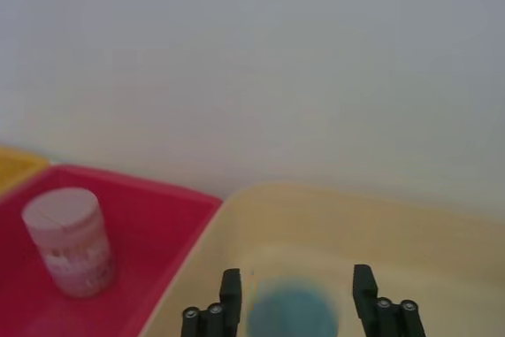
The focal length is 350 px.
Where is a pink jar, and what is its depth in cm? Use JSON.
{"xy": [63, 219], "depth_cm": 24.8}
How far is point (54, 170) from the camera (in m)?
0.32
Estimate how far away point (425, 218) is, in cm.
32.2
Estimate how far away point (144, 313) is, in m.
0.20
